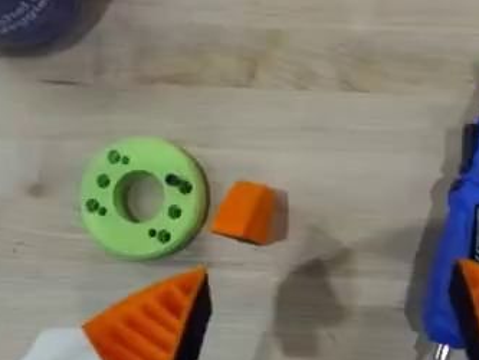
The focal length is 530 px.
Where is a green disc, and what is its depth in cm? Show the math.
Position in the image: (137, 157)
Edge pixels: (79, 198), (206, 198)
Apparent span = 206 − 79 = 127 px
Actual span ≈ 9.1 cm
Distance from the camera = focal length × actual span ÷ apparent span = 530 × 9.1 ÷ 127 = 38.0 cm
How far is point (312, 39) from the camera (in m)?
0.40
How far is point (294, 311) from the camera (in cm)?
38.7
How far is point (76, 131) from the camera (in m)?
0.40
